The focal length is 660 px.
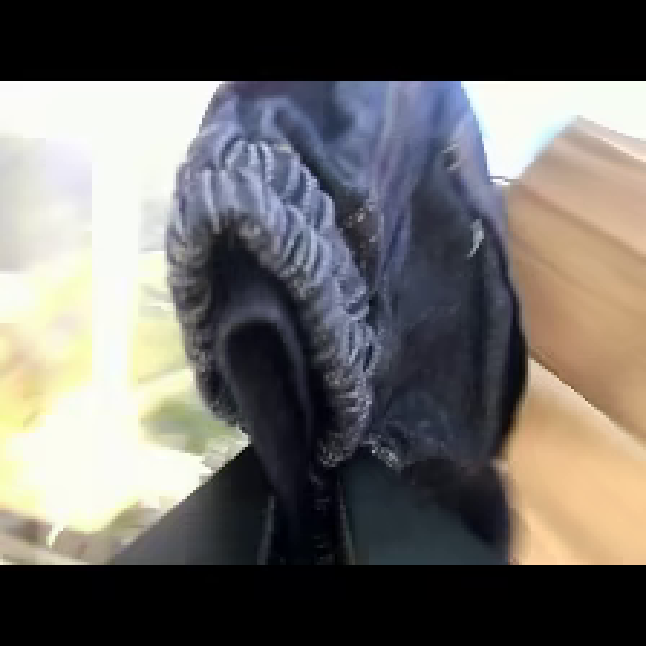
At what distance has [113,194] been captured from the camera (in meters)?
0.682

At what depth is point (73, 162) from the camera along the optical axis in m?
0.702

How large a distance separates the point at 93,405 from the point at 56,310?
11.5 centimetres

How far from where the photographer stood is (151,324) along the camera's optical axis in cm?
66.9

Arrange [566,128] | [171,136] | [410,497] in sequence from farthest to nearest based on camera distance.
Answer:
[171,136], [566,128], [410,497]

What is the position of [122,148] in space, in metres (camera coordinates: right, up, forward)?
(-0.161, 0.214, 0.674)

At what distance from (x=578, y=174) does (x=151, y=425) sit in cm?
45.0

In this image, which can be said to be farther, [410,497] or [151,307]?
[151,307]

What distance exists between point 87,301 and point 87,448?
0.160 meters

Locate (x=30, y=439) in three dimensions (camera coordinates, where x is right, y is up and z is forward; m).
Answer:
(-0.289, -0.093, 0.763)

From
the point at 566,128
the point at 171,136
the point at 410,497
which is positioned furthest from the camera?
the point at 171,136

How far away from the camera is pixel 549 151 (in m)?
0.458

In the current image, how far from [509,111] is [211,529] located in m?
0.453

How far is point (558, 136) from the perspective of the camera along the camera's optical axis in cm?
45.6

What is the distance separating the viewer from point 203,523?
0.368ft

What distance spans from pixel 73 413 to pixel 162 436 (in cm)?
12.1

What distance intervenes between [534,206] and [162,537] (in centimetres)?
42.8

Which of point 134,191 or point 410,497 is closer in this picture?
point 410,497

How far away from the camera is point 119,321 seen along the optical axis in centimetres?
68.9

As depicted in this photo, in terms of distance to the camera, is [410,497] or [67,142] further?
[67,142]

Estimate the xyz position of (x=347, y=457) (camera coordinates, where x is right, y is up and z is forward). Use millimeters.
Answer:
(14, -21, 139)

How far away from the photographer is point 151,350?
0.672 meters

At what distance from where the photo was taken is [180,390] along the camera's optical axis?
2.169 feet
